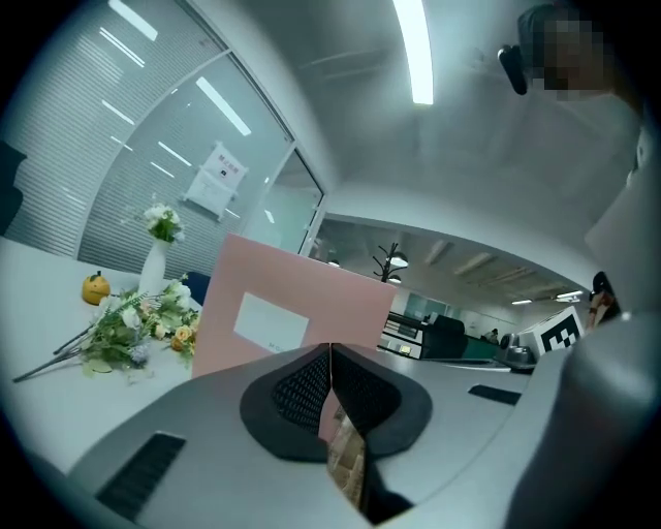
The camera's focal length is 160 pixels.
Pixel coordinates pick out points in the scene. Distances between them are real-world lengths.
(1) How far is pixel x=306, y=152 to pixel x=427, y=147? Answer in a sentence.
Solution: It comes to 1.71 meters.
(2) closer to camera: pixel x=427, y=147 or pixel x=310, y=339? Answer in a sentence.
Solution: Pixel x=310, y=339 sits closer.
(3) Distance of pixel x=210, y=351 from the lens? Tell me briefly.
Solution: Roughly 0.17 meters.
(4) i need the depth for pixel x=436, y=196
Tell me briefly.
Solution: Around 1.83 meters.
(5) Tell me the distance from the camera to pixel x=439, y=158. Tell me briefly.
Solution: Roughly 1.73 meters from the viewpoint.
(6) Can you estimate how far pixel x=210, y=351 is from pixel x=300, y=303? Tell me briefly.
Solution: Somewhere around 0.16 meters.
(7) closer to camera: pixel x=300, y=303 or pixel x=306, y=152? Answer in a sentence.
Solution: That would be pixel x=300, y=303.
